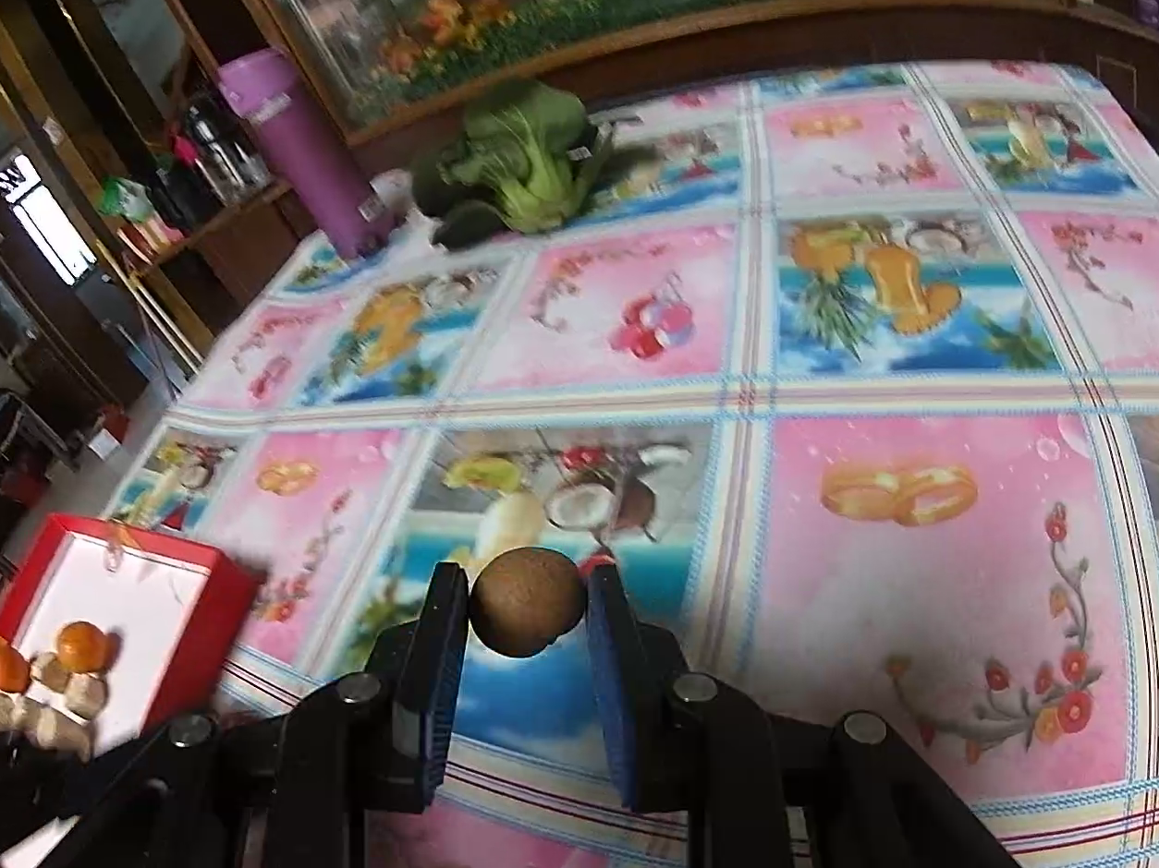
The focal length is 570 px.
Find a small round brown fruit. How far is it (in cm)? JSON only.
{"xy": [530, 597], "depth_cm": 11.2}
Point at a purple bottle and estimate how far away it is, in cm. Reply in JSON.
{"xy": [262, 89], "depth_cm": 36.6}
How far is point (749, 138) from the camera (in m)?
0.336
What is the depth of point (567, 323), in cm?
27.6
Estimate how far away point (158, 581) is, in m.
0.265
